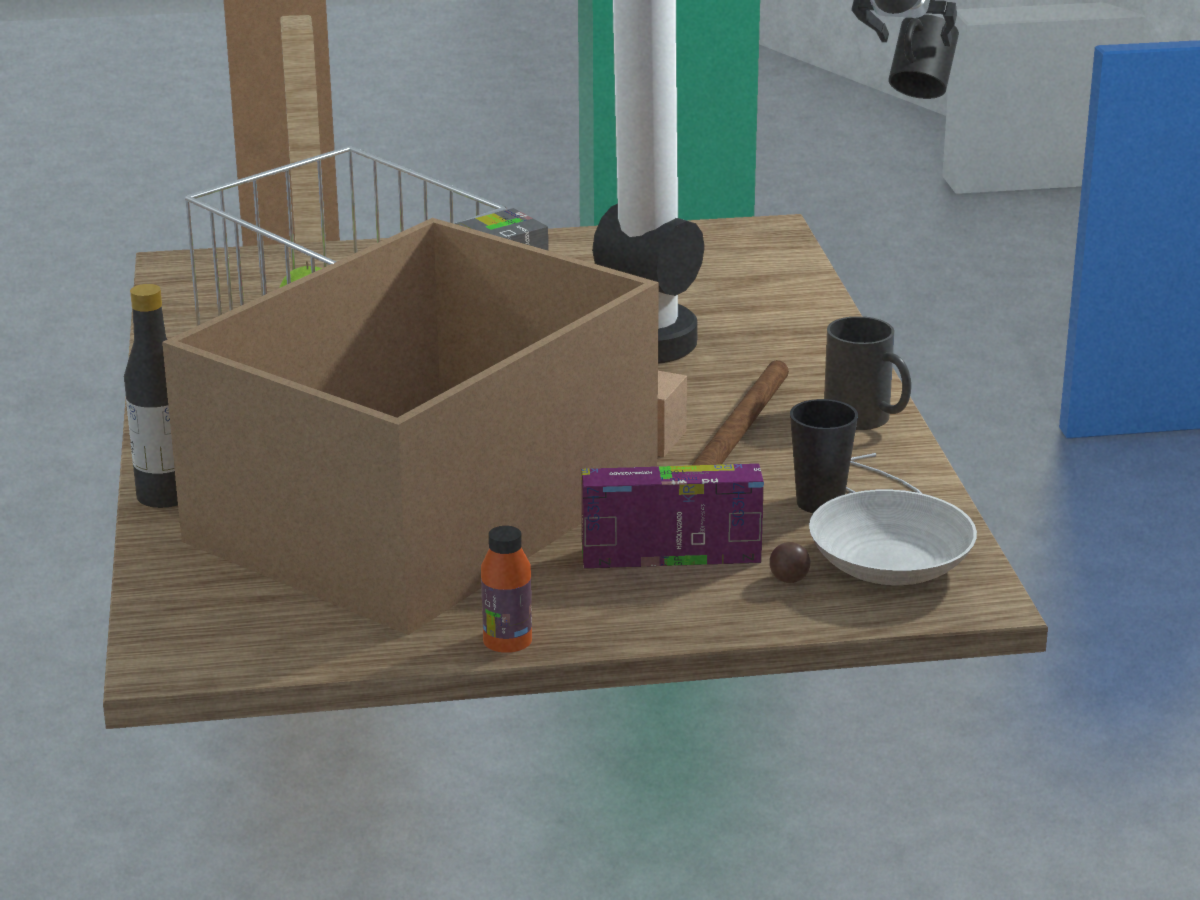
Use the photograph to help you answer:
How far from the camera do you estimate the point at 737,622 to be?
2.250 meters

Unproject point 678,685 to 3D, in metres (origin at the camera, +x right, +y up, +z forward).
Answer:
(0.120, -0.361, 3.655)

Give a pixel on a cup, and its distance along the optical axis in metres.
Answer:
(821, 450), 2.396 metres

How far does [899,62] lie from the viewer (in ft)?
10.114

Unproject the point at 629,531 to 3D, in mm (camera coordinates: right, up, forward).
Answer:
(29, -79, 2325)

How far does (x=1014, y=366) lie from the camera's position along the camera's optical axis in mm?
4668

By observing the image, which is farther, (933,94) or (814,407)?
(933,94)

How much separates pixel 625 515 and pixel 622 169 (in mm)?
530

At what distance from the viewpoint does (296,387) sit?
220.2cm

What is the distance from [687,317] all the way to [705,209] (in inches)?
62.04

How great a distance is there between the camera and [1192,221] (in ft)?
13.845

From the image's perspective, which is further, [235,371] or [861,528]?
[861,528]

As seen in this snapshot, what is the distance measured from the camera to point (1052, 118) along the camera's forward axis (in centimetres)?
543.9

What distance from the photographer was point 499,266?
2529 mm

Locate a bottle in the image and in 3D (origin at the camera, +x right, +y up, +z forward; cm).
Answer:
[149,402], at (-45.3, 4.8, 240.1)

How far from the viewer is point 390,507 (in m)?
2.180

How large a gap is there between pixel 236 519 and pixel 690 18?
208.6 centimetres

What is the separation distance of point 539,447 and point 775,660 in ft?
1.038
